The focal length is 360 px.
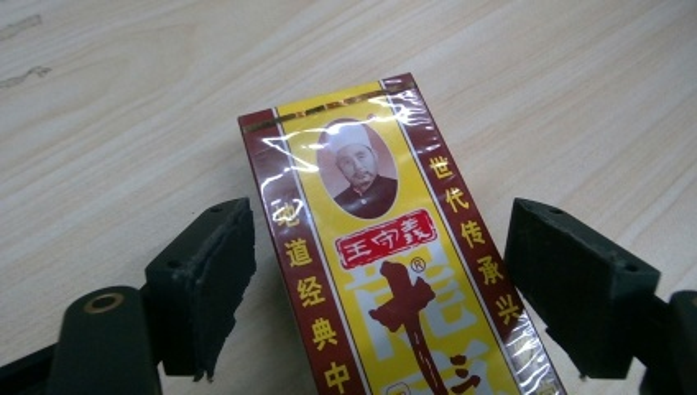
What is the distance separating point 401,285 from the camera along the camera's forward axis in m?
0.095

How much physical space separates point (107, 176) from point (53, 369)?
0.095 meters

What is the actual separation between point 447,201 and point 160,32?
136 mm

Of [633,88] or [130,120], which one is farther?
[633,88]

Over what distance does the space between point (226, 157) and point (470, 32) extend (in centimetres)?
12.0

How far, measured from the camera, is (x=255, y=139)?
108 millimetres

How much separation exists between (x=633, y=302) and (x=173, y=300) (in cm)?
8.2

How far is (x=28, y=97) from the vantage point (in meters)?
0.135

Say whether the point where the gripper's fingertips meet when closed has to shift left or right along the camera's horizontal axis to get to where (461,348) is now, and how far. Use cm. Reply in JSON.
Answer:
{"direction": "right", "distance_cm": 1.9}

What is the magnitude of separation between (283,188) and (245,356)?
0.177 ft

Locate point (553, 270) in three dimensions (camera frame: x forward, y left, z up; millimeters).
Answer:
(76, -44, -16)

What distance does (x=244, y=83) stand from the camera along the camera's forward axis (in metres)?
0.143

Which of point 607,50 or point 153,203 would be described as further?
point 607,50

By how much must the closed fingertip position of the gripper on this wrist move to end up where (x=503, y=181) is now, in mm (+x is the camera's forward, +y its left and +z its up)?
(22, -49, 13)

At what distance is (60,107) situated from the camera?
13.4 centimetres

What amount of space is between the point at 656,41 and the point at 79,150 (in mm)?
249

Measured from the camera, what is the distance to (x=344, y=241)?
98mm

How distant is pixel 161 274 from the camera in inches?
2.47

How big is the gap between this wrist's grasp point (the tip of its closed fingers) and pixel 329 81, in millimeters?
66

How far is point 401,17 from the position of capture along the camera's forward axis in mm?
159

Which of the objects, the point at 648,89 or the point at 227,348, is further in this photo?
the point at 648,89

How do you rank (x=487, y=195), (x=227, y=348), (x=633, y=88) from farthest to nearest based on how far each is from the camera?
(x=633, y=88)
(x=487, y=195)
(x=227, y=348)

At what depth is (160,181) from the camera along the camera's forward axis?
12.7cm

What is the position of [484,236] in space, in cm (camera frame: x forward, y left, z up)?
(10.1, -3.8, -1.1)

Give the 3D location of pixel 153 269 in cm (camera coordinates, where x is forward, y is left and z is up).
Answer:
(6.3, 3.5, -1.3)

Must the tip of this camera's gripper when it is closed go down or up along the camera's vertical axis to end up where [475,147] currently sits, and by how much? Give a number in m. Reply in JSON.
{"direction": "up", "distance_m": 0.027}

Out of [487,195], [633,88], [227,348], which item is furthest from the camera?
[633,88]
